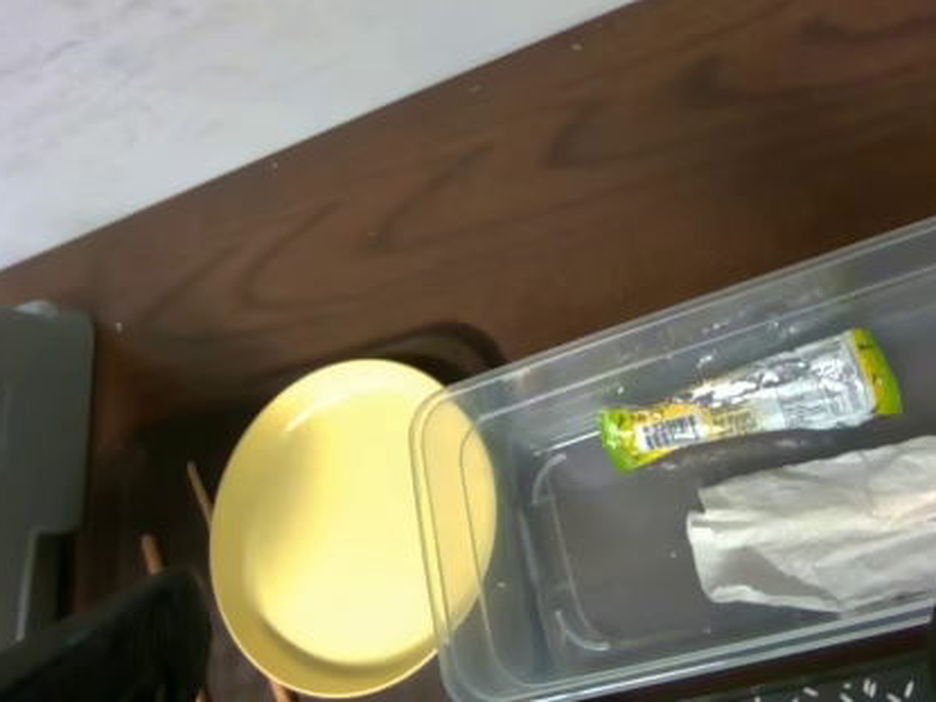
To line the gripper up with the white napkin at <840, 533>, it needs to move 4.8 inches to the right.
In the pointing direction, the distance still to close between the jaws and the yellow plate at <319, 567> is 10.6 inches.
The lateral move that lines the hand up with the yellow plate at <319, 567> is 5.6 inches to the left.
The white napkin at <840, 533> appears at a camera distance of 12.6 inches.
